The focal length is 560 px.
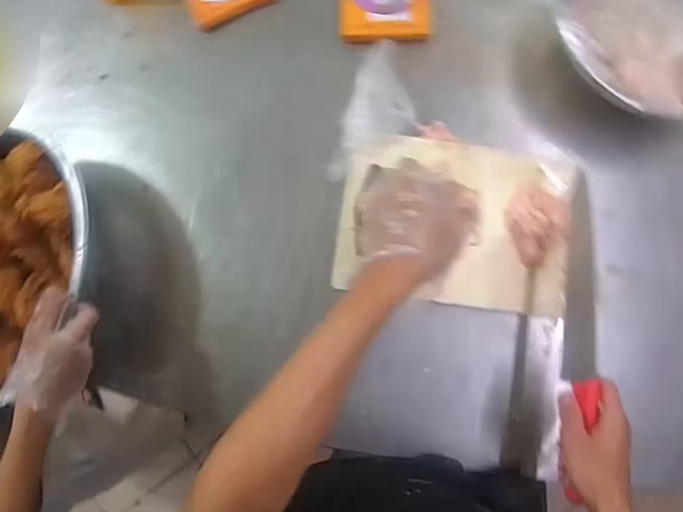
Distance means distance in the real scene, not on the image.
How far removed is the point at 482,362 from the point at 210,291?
14.01 inches

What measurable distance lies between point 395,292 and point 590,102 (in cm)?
48.4

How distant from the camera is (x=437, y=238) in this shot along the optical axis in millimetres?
480

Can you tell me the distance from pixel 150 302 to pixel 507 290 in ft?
1.53

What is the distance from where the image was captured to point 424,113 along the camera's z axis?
2.304 ft

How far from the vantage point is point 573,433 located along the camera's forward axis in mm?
489

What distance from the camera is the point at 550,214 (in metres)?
0.65

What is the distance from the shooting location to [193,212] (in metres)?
0.72

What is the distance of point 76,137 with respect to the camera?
765mm

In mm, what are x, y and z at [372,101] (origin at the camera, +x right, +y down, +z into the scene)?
(37, -196, 687)

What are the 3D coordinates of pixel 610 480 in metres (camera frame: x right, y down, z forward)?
(0.245, 0.211, 0.441)

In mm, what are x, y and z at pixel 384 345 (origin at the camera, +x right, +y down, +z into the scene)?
(52, 111, 680)

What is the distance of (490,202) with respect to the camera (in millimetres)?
673

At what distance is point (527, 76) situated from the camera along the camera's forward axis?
710mm

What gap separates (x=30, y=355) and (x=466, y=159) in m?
0.57

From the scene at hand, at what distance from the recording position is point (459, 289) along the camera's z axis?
67.0 cm

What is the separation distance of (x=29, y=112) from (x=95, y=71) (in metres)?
0.14
